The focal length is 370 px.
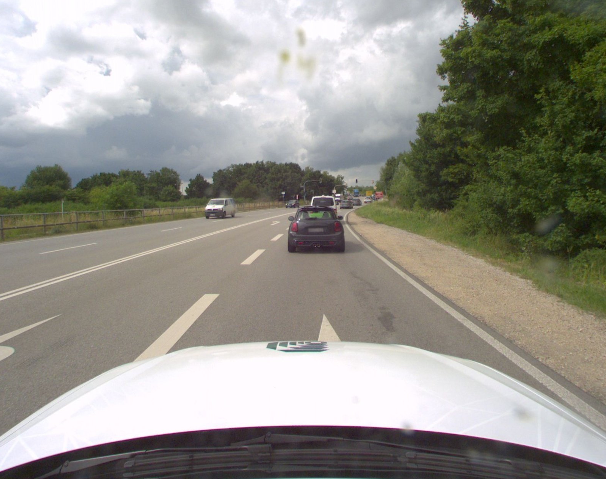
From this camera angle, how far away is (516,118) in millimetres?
11752

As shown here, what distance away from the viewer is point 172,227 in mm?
24442

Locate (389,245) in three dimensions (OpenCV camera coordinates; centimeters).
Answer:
(311, 18, 1362)

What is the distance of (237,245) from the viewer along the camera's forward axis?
1327 cm

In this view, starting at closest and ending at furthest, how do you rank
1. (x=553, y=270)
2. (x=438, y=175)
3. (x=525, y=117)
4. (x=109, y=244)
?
(x=553, y=270)
(x=525, y=117)
(x=109, y=244)
(x=438, y=175)

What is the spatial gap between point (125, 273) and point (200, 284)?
2316 millimetres

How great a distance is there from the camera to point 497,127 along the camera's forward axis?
1203 centimetres

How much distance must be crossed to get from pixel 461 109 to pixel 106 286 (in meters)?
11.5

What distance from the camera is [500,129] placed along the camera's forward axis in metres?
12.3

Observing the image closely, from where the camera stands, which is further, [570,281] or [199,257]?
[199,257]

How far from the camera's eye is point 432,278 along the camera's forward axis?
774 centimetres

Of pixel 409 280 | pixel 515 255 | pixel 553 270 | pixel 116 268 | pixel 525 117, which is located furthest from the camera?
pixel 515 255

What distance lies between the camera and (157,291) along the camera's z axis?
6444 mm

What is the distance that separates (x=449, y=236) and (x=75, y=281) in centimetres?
1421

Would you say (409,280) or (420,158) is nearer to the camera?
(409,280)

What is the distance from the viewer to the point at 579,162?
28.2 ft

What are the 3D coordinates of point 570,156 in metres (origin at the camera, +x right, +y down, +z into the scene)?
(6.32, -1.96, 8.79)

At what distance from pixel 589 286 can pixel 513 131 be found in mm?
6763

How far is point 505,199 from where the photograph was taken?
1107cm

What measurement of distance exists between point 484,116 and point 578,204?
4.45 m

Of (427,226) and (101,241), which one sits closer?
(101,241)

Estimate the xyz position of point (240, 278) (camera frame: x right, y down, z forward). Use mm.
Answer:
(-1278, 746, 7597)

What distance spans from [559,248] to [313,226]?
20.6 ft
